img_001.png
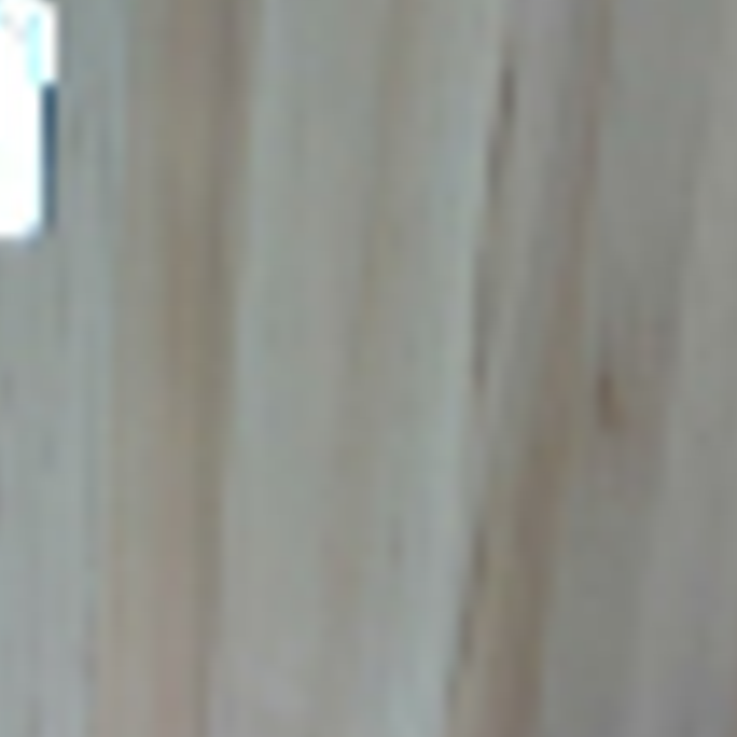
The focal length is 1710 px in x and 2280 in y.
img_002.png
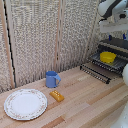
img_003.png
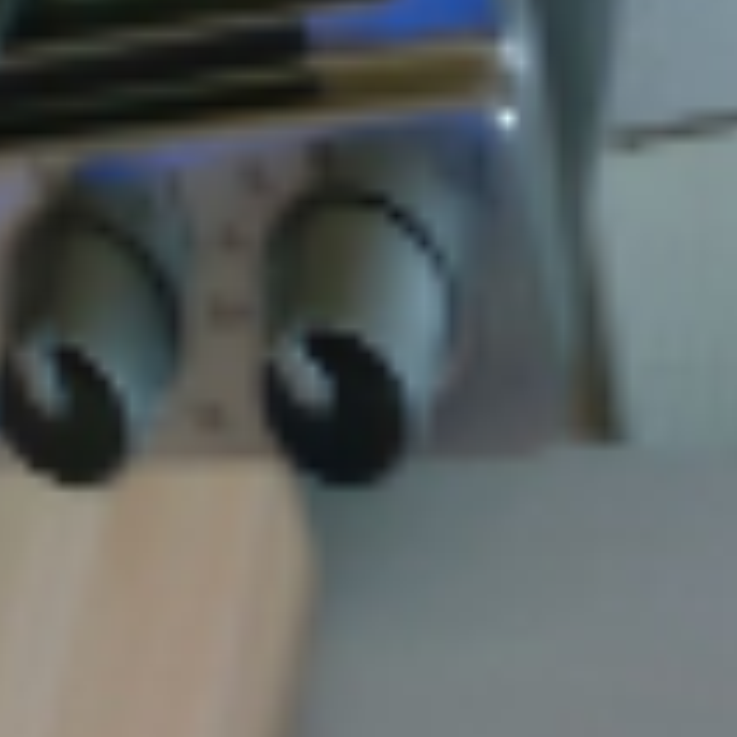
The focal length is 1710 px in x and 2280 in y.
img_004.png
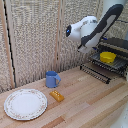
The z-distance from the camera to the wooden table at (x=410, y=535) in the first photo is 429 millimetres.
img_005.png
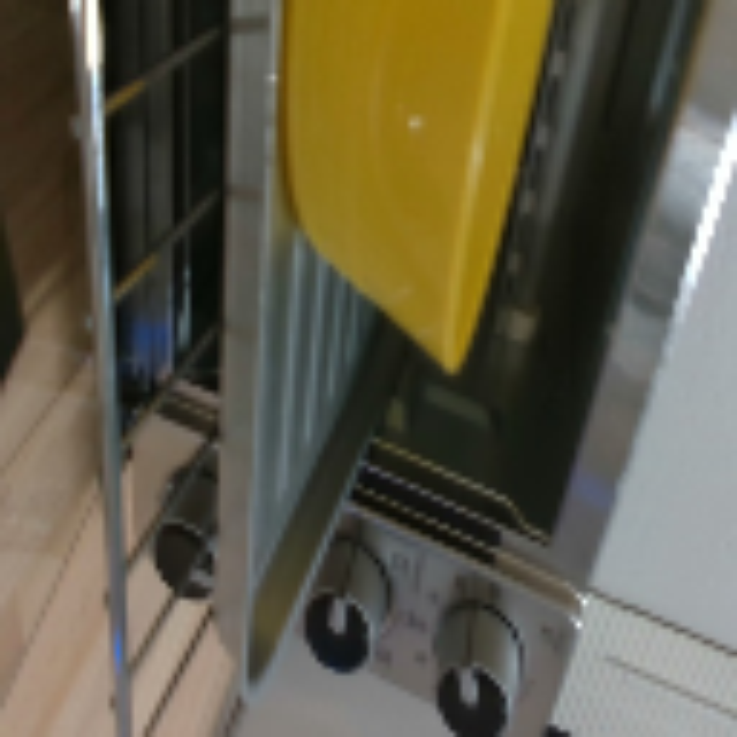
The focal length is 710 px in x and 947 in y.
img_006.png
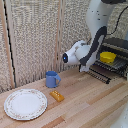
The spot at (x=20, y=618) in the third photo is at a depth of 532 millimetres.
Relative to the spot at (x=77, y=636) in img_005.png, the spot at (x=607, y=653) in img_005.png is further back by 266 millimetres.
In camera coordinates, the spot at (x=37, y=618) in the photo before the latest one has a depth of 291 millimetres.
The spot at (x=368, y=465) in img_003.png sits 331 millimetres from the camera.
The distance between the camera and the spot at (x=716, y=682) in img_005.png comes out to 574 millimetres.
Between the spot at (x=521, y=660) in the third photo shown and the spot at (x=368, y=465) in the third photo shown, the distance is 406 millimetres.
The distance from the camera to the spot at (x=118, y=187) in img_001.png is 378 millimetres.
